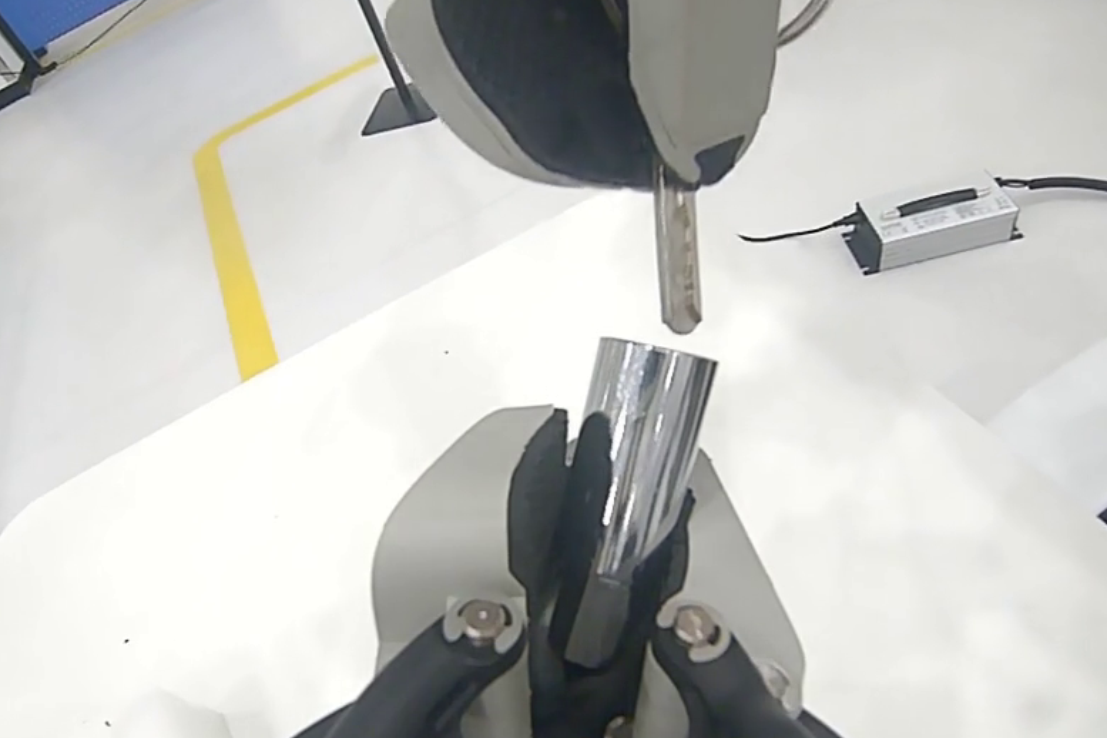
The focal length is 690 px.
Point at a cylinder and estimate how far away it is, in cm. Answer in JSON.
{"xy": [644, 406], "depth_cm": 10.3}
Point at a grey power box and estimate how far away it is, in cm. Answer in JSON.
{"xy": [898, 230], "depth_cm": 123.8}
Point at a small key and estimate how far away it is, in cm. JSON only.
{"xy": [677, 224], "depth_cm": 11.0}
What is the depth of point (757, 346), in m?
0.423
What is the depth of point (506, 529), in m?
0.092
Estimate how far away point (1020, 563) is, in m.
0.308
